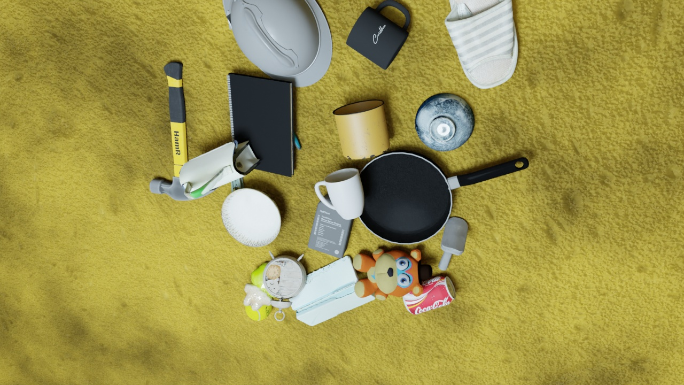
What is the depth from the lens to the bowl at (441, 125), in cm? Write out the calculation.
Edges: (414, 121), (474, 121)
Actual size across the line of sight ≈ 11.4 cm
Apparent size = 474 − 414 = 60 px
Focal length ≈ 490 px
Depth = focal length × actual size / apparent size = 490 × 11.4 / 60 = 93.1 cm
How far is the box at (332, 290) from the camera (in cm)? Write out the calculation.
Edges: (291, 308), (357, 277)
Actual size across the line of sight ≈ 17.5 cm
Apparent size = √((357 − 291)² + (308 − 277)²) = 73 px
Depth = focal length × actual size / apparent size = 490 × 17.5 / 73 = 117.5 cm
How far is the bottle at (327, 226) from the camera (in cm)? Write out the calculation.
Edges: (335, 210), (324, 253)
Actual size across the line of sight ≈ 9.7 cm
Apparent size = √((335 − 324)² + (253 − 210)²) = 44 px
Depth = focal length × actual size / apparent size = 490 × 9.7 / 44 = 108.0 cm
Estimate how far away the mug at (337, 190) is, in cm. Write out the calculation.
Edges: (345, 168), (345, 219)
Actual size across the line of sight ≈ 10.6 cm
Apparent size = 219 − 168 = 51 px
Depth = focal length × actual size / apparent size = 490 × 10.6 / 51 = 101.8 cm
